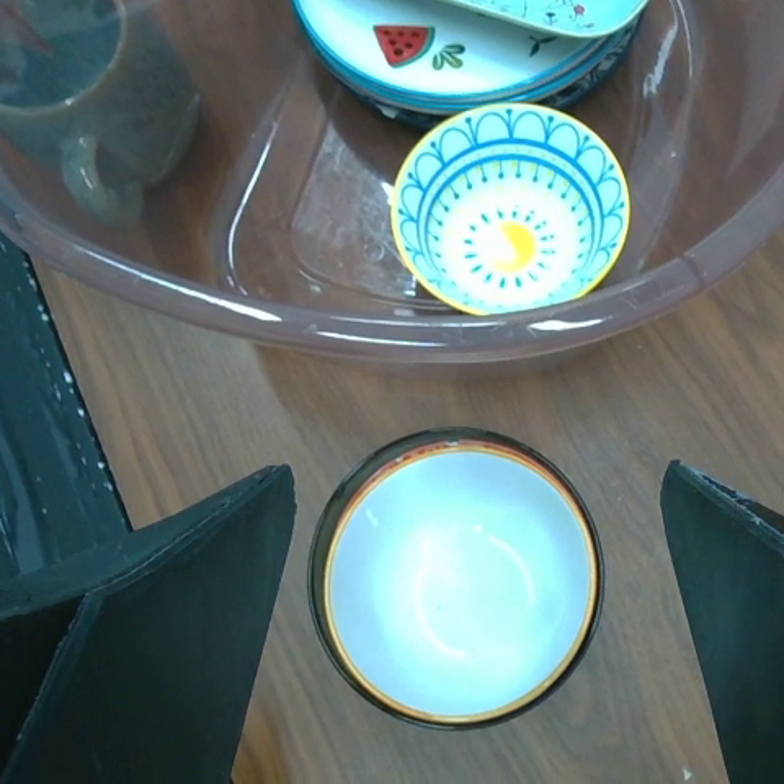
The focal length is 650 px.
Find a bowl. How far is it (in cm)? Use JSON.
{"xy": [456, 562], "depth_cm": 29.5}
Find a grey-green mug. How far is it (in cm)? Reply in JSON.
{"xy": [89, 89], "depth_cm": 31.5}
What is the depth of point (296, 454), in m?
0.360
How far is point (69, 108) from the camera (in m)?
0.313
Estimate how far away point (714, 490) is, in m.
0.123
